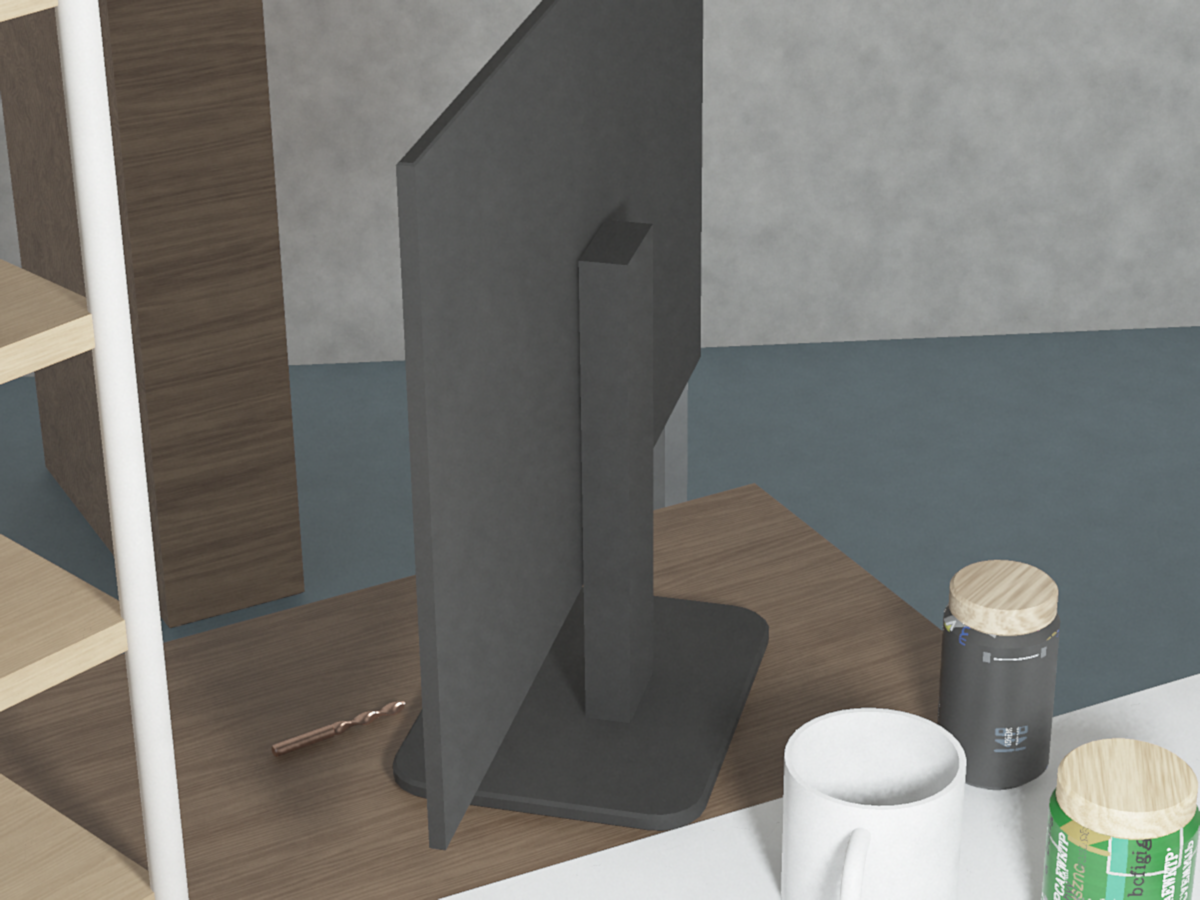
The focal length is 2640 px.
Relative to the camera, the spot at (426, 103) is deeper than the spot at (645, 656) by 2.18 metres.
In camera coordinates, the jar @ (1000, 671) has a depth of 1.35 metres.
The front-to-back separation from the spot at (473, 594) back to the spot at (1002, 16) is 2.45 metres.
